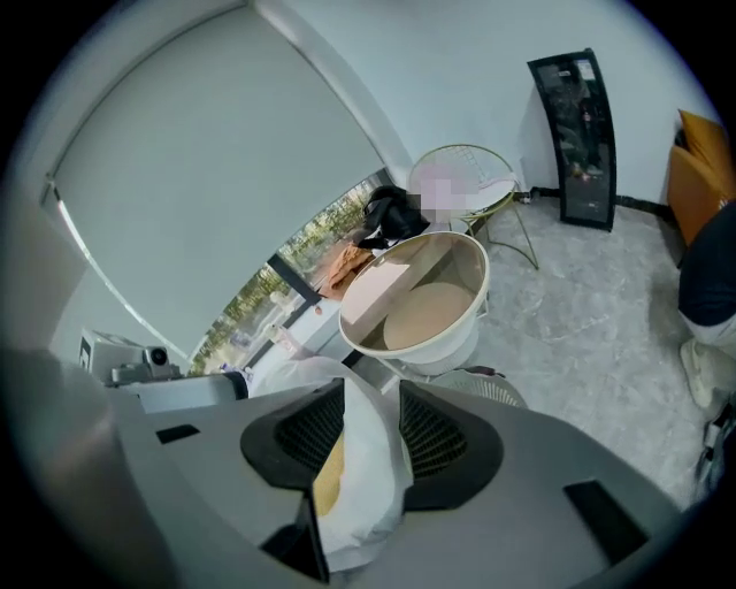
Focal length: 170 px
pixel (306, 331) range from camera ... 94.7 cm
range to pixel (466, 321) ... 40.2 cm
camera range to pixel (498, 341) ... 69.9 cm
pixel (391, 322)/pixel (322, 230) farther from lens ... pixel (322, 230)
pixel (478, 244) distance to camera ... 53.3 cm
pixel (230, 306) depth from viewpoint ... 114.2 cm
